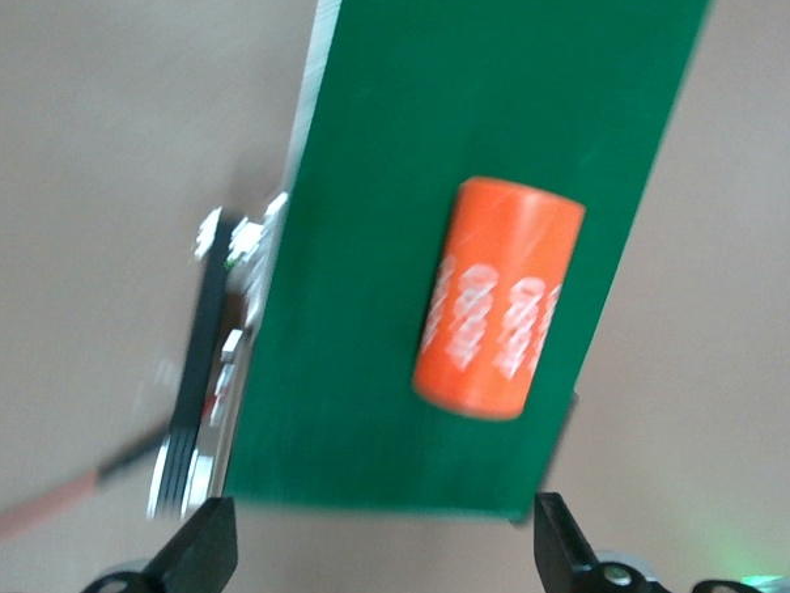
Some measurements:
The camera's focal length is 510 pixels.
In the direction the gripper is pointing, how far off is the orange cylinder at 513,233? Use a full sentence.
Depth-wise, along the approach, the orange cylinder at 513,233 lies in front of the fingers by 34 mm.
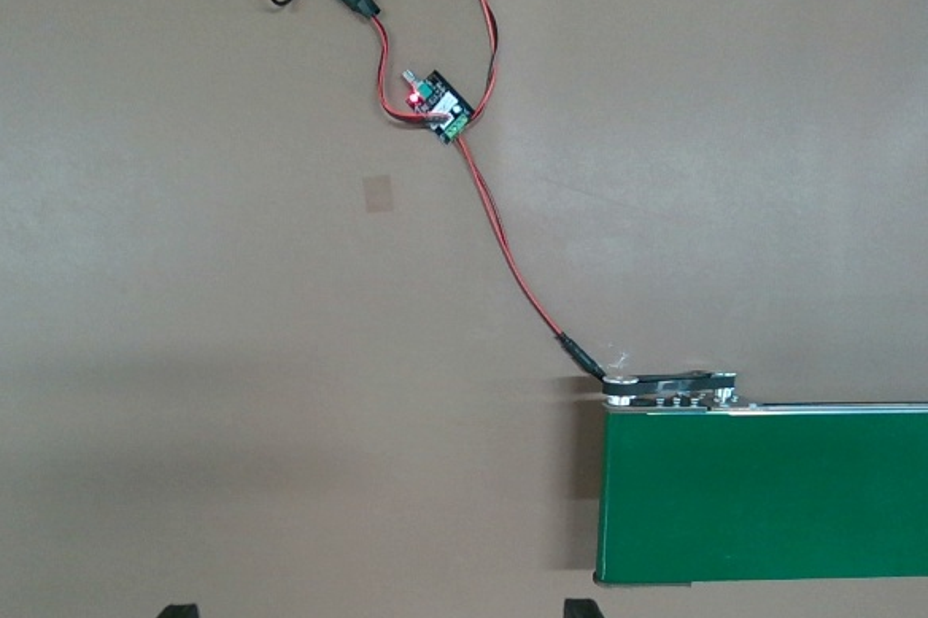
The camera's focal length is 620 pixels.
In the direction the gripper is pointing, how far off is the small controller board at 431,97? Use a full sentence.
Depth-wise, along the approach, the small controller board at 431,97 lies in front of the fingers by 361 mm.
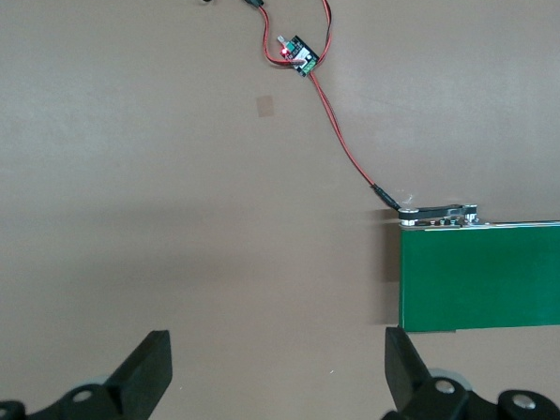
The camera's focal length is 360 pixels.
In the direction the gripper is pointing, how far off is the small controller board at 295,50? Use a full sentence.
Depth-wise, along the approach, the small controller board at 295,50 lies in front of the fingers by 374 mm.
